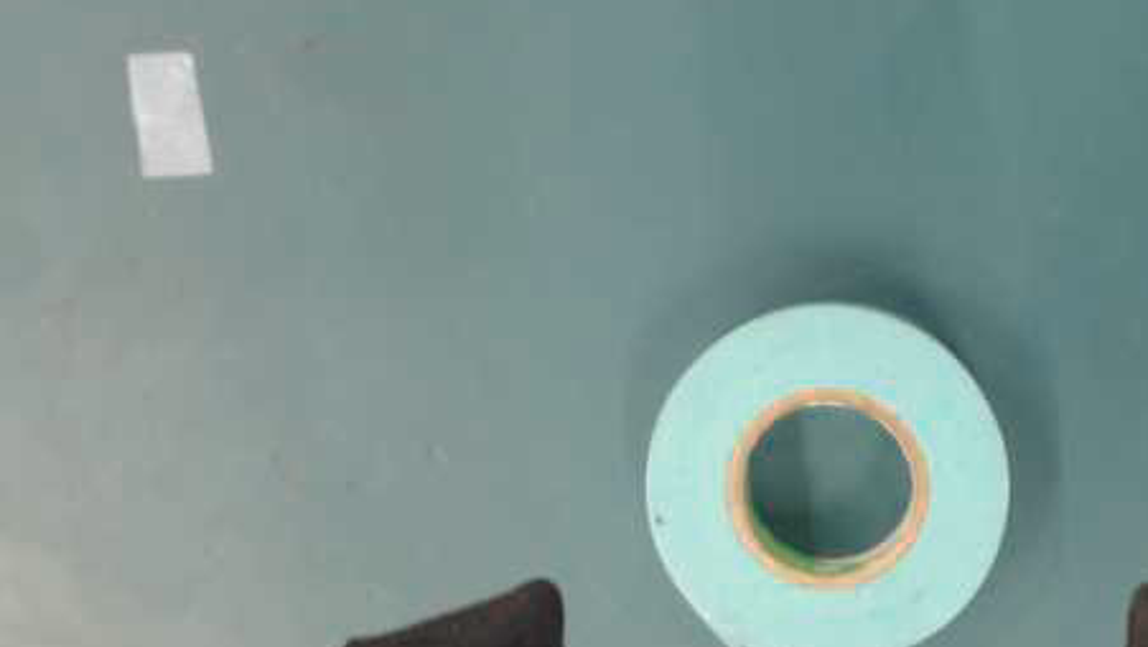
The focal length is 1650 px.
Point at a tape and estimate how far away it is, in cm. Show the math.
Position in the image: (795, 607)
Edge pixels: (647, 485), (1006, 485)
Size in the image = 1006 - 647 = 359 px
Actual size ≈ 5.2 cm
Distance from the camera = focal length * actual size / size in the image = 1650 * 5.2 / 359 = 23.9 cm
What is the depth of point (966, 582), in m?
0.241
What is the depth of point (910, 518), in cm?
24.2
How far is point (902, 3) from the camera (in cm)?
23.8
